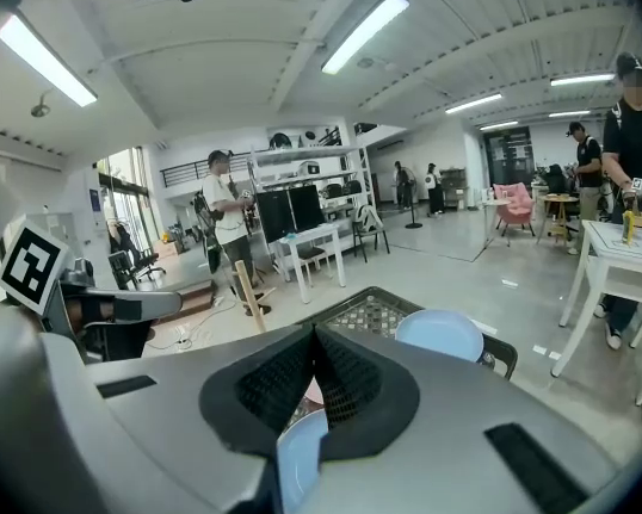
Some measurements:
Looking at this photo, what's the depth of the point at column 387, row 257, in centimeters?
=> 270.6 centimeters.
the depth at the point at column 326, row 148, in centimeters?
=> 251.8 centimeters.
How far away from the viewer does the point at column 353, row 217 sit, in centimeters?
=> 272.1 centimeters.
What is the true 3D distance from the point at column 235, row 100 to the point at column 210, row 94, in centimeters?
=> 43.3 centimeters.
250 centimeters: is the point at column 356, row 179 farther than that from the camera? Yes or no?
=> Yes.
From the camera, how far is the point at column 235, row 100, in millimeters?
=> 1986 millimeters.
